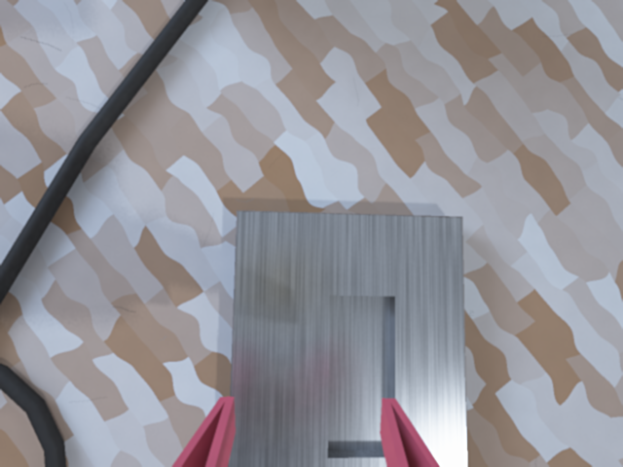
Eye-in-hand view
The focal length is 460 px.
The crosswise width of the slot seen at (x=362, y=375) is 0.8 in.
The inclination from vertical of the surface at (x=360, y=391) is 90 deg.
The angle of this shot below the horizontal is 83 deg.
